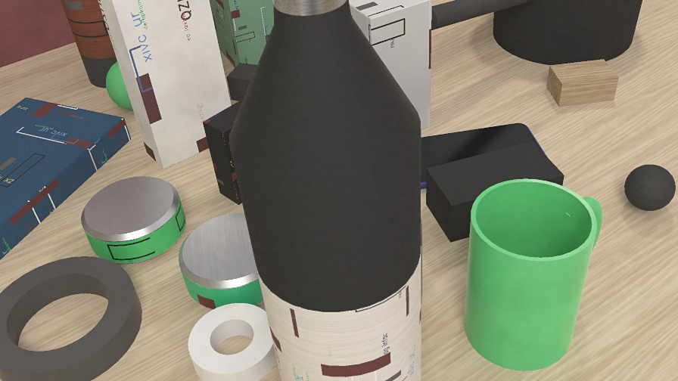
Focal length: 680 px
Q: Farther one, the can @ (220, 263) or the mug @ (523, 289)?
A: The can
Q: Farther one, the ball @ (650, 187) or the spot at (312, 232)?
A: The ball @ (650, 187)
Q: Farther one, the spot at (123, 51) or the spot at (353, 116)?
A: The spot at (123, 51)
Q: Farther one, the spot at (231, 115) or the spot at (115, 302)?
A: The spot at (231, 115)
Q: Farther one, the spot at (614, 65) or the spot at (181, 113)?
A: The spot at (614, 65)
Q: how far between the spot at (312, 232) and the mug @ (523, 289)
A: Approximately 0.185 metres
